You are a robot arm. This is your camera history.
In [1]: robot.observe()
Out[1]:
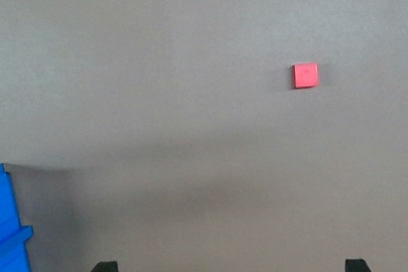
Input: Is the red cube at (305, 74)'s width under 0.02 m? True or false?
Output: False.
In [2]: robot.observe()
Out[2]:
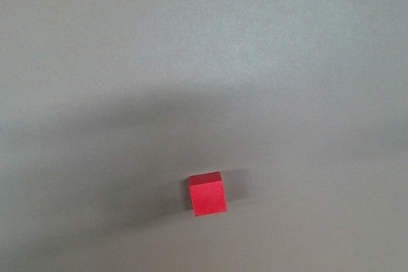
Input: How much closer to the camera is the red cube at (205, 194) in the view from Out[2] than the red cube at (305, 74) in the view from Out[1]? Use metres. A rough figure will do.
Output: 0.26
